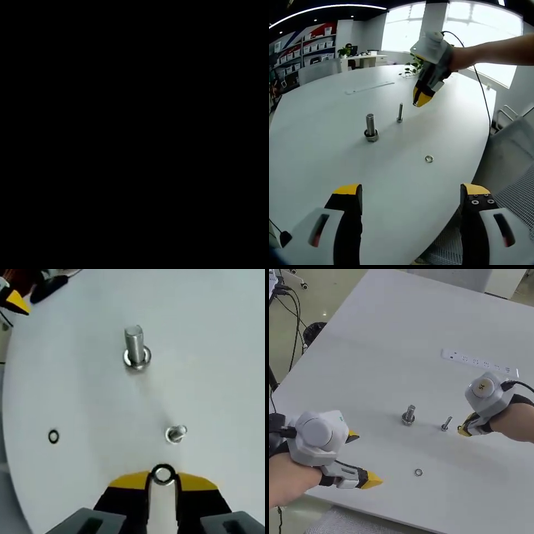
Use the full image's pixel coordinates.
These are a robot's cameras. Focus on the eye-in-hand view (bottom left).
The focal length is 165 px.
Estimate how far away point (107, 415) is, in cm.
19.6
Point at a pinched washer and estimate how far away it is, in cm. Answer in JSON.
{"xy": [163, 474], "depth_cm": 12.4}
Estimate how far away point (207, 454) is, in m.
0.185
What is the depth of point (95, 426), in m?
0.192
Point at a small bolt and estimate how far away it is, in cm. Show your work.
Location: (175, 433)
Opposite edges: (164, 436), (186, 433)
Apparent size = sqrt((186 - 164)**2 + (436 - 433)**2) = 22 px
Real size ~ 2.6 cm
Distance = focal length * real size / apparent size = 165 * 2.6 / 22 = 19.5 cm
